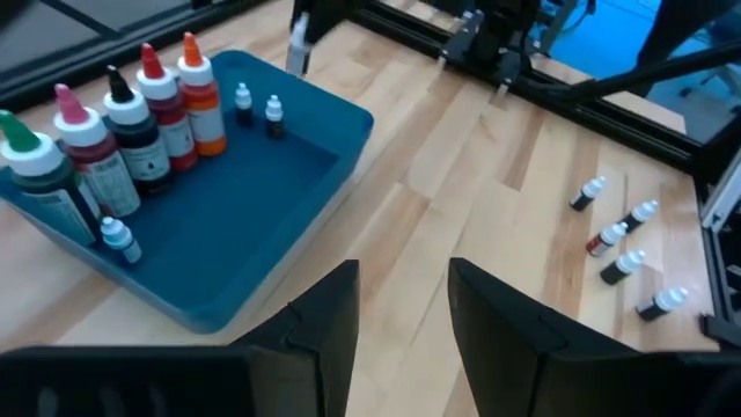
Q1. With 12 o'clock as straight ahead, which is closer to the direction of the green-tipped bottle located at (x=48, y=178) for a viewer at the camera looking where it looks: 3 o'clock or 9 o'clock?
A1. 9 o'clock

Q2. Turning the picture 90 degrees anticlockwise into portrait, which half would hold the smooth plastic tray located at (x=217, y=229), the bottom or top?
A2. bottom

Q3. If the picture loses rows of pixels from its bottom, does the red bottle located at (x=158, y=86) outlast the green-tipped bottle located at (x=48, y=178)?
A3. yes

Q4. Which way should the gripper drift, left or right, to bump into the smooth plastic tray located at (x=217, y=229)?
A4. left

